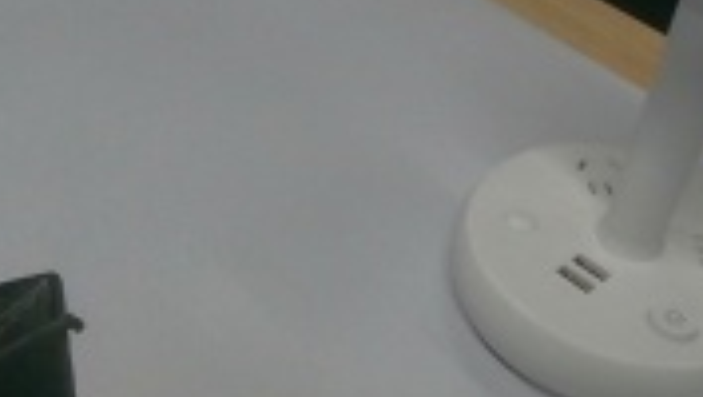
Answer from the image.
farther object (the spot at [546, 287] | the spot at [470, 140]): The spot at [470, 140]
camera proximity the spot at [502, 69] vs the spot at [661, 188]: The spot at [661, 188]
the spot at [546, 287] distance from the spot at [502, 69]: 18.6 cm
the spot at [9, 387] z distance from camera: 7.5 cm
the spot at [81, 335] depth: 28.2 cm
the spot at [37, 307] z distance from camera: 8.1 cm
